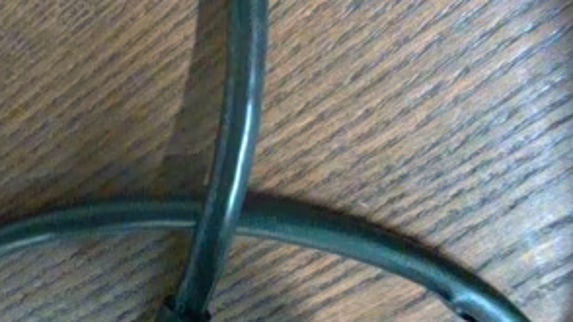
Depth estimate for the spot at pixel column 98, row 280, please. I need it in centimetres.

10.6 cm

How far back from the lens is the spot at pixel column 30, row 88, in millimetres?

96 mm

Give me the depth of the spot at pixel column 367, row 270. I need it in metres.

0.105 m

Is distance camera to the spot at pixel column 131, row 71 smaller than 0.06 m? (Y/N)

N

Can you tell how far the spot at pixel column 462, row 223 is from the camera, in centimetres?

10.2 cm

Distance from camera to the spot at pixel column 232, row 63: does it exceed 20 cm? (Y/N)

N

